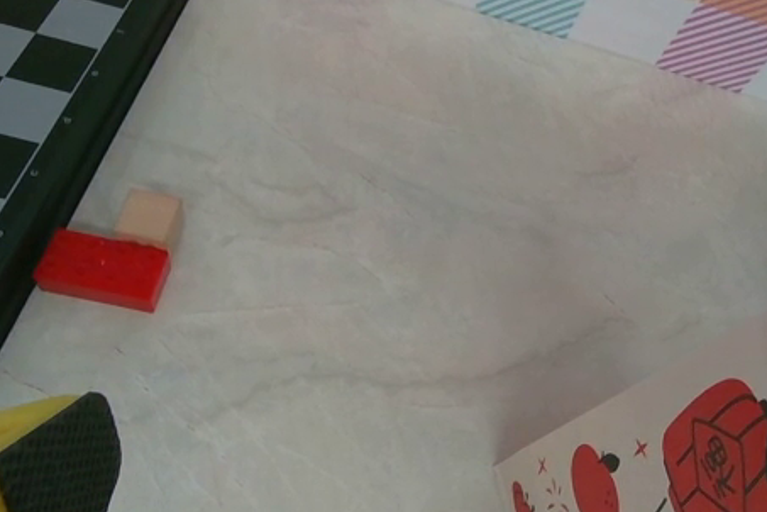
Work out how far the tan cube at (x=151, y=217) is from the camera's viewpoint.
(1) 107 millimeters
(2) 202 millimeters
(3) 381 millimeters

3

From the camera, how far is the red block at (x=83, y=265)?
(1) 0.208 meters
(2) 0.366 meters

2

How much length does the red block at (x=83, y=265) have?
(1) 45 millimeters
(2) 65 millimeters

2

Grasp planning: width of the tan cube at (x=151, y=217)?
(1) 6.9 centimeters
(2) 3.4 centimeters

2

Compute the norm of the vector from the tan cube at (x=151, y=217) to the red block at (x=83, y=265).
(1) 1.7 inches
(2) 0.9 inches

1

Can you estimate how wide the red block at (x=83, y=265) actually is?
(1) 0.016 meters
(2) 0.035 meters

2

